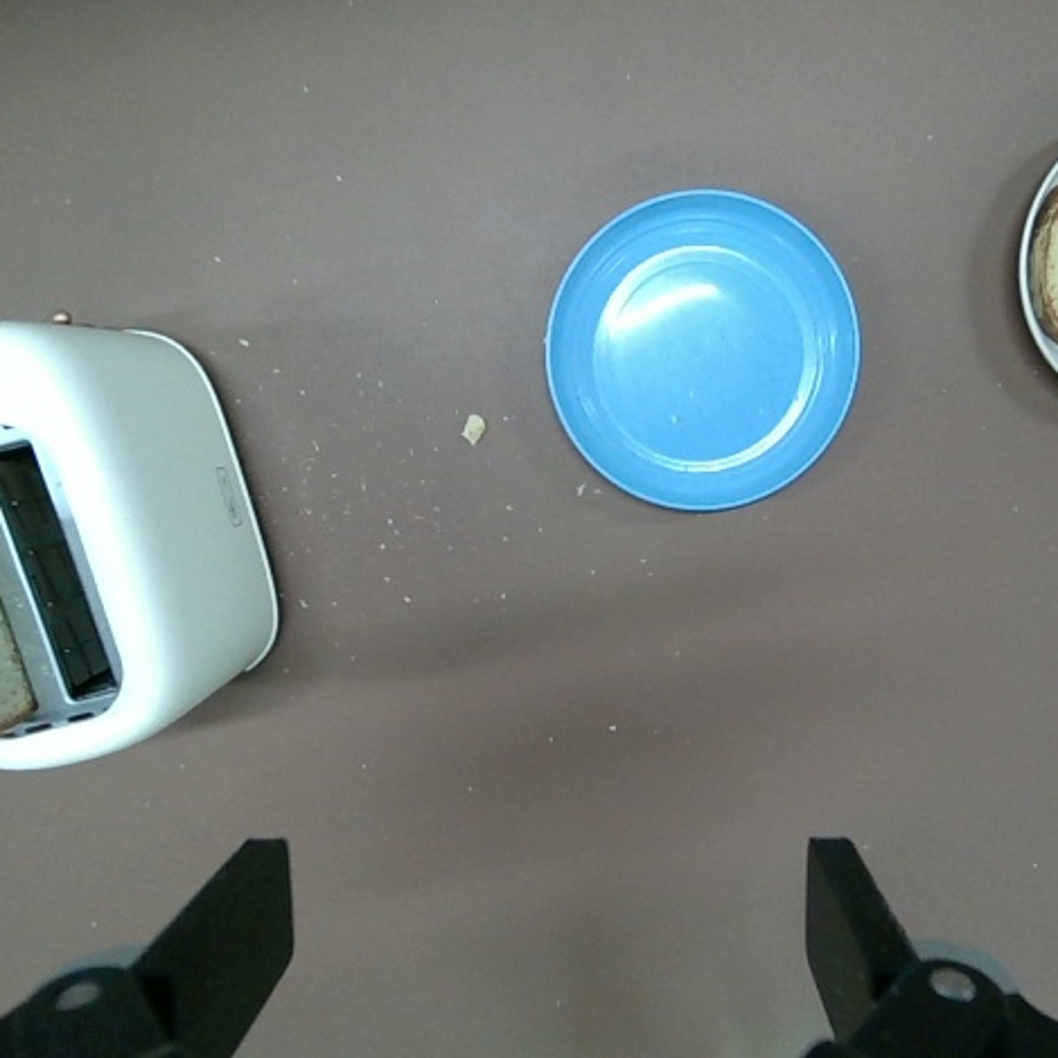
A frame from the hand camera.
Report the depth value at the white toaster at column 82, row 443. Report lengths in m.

0.416 m.

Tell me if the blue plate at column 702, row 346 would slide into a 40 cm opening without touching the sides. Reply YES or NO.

YES.

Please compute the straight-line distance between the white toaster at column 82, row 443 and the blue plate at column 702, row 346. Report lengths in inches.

14.0 in.

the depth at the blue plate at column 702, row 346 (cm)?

56.4 cm.

